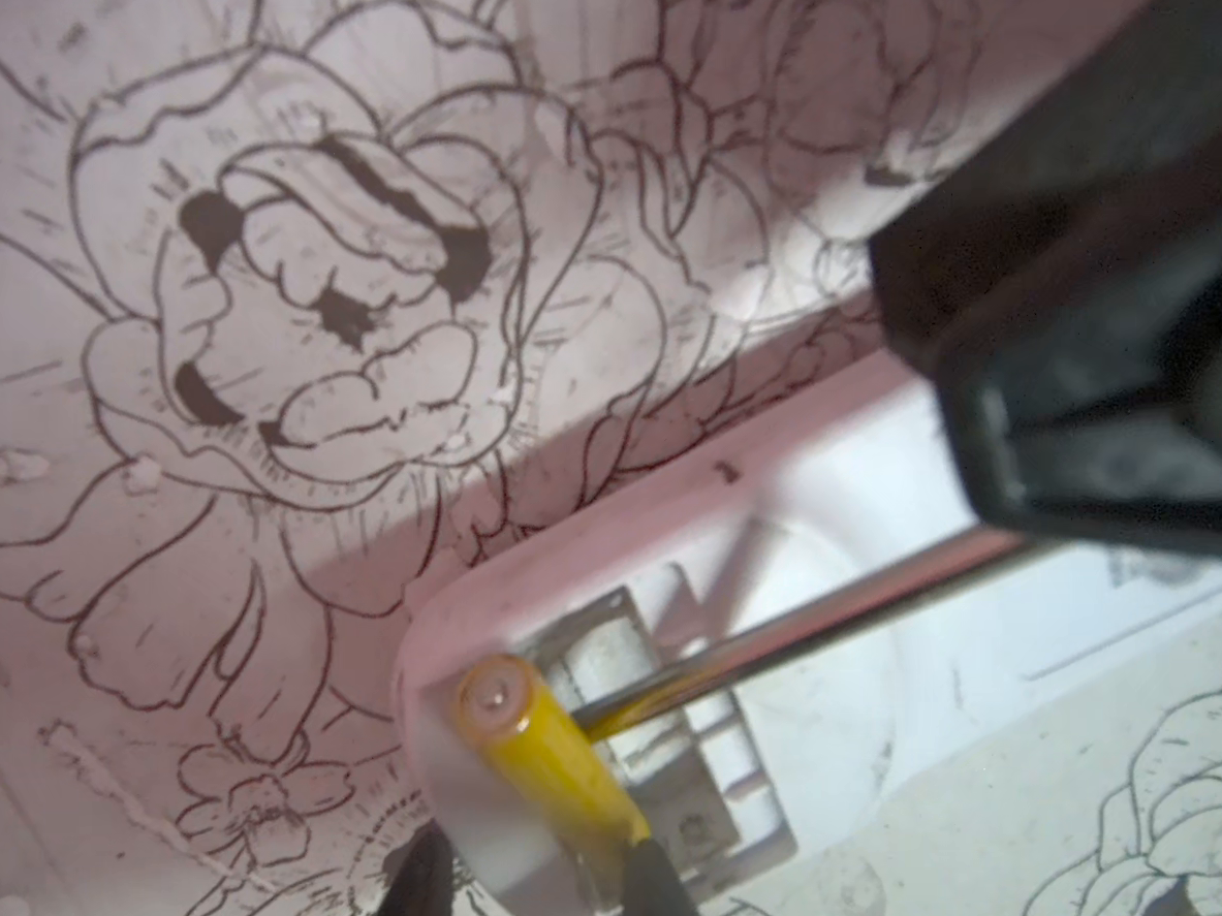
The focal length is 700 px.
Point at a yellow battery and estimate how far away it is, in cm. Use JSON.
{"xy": [515, 725], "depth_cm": 7.9}
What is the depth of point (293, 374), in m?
0.086
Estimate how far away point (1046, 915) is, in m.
0.141
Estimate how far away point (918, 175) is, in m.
0.090
